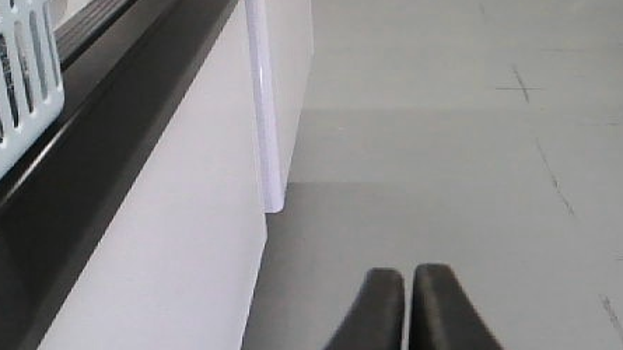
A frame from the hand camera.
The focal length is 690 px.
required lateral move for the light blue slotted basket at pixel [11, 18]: left
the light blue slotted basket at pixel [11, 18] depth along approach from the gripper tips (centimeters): 23
